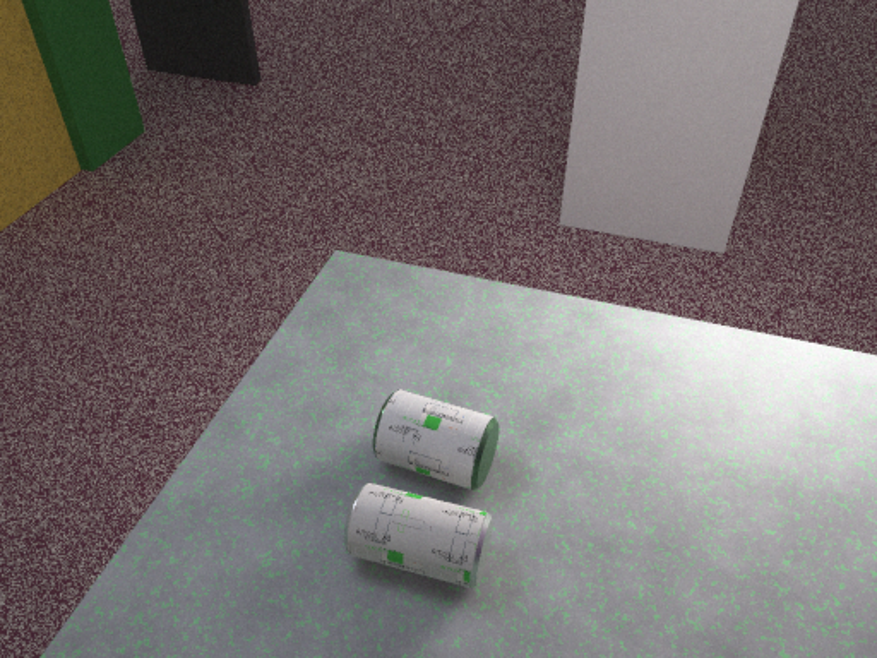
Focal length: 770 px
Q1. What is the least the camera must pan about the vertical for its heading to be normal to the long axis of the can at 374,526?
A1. Approx. 17 deg.

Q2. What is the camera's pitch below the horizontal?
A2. Approx. 42 deg.

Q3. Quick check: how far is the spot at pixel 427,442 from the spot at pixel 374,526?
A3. Approx. 0.10 metres.

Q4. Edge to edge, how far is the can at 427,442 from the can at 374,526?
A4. Approx. 0.03 metres.

